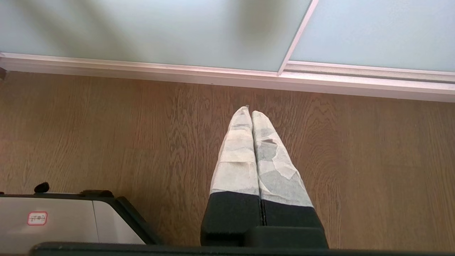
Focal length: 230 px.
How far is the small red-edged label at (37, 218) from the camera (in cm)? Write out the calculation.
Actual size ≈ 3.5 cm
Opposite edges: (27, 218), (47, 218)
Size in the image = 47 − 27 = 20 px
Distance = focal length × actual size / size in the image = 230 × 3.5 / 20 = 40.2 cm
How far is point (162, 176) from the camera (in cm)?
69.1
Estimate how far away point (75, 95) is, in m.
0.74
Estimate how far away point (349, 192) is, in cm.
70.8
